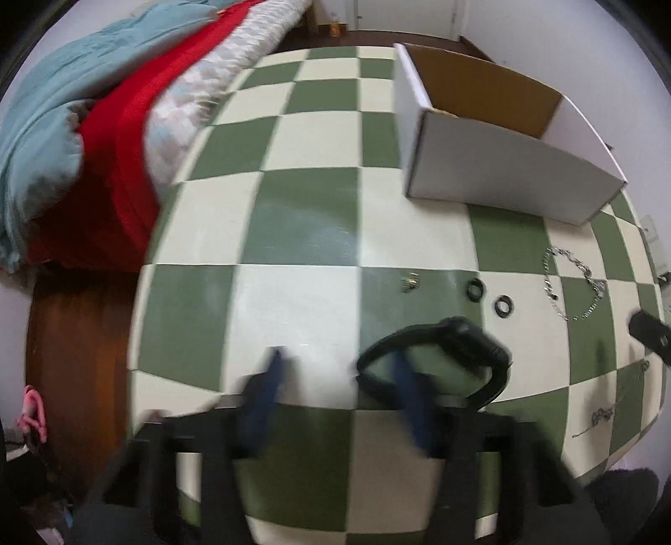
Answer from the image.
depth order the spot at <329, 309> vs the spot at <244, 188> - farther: spot at <244, 188>
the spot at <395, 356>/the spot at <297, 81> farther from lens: spot at <297, 81>
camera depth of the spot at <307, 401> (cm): 12
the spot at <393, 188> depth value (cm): 16
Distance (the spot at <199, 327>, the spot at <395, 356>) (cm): 12
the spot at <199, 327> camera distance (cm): 14
